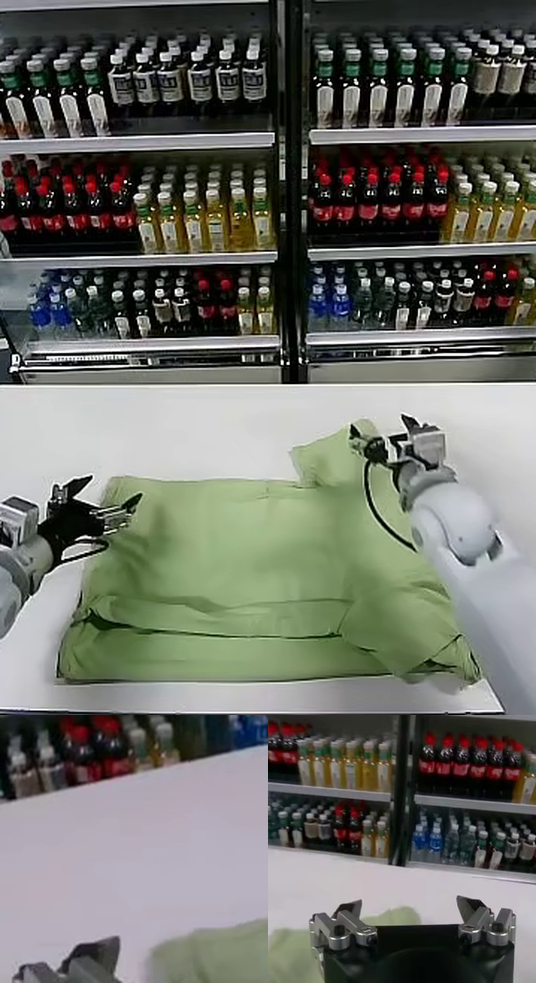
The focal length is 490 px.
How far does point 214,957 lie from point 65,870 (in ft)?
0.46

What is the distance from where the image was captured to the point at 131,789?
1.490 ft

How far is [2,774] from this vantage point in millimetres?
1232

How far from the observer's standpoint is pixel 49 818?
42.8 centimetres

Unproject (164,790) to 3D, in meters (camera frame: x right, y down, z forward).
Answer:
(0.029, -0.054, 0.444)

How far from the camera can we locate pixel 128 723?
50.87 inches

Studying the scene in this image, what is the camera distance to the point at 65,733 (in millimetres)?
1220

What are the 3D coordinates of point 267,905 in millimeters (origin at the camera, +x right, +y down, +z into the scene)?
(84, 35, 300)

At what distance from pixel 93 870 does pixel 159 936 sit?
0.286 feet

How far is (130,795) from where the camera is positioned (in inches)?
17.48

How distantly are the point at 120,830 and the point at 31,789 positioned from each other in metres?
0.85

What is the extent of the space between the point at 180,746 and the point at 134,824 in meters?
0.93

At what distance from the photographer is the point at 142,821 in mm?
406

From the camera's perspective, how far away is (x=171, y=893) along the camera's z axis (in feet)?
1.06

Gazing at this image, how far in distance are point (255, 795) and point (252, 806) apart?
2.0 cm

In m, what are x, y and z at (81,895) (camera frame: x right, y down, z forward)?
(-0.034, 0.031, 0.338)

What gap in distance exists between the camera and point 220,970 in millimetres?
263
